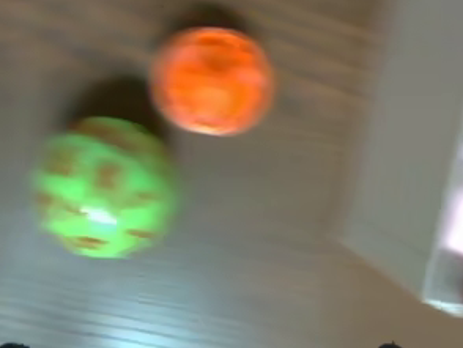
To centre the green ball in the photo, should the green ball be slid left or right, as seen from the camera? right
If this photo were flipped horizontally, which side would the green ball be on, right or left? right
